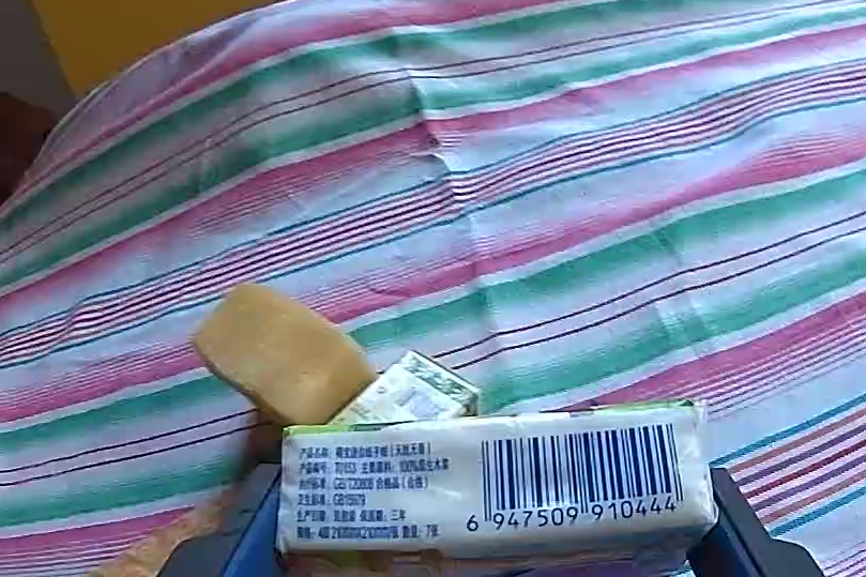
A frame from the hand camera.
Tell me the distance between the camera and the tan soap bar at column 267, row 344.
8.3 inches
Before the grasp: does the tan soap bar at column 267, row 344 fit within a 2 inches grip aperture?
Yep
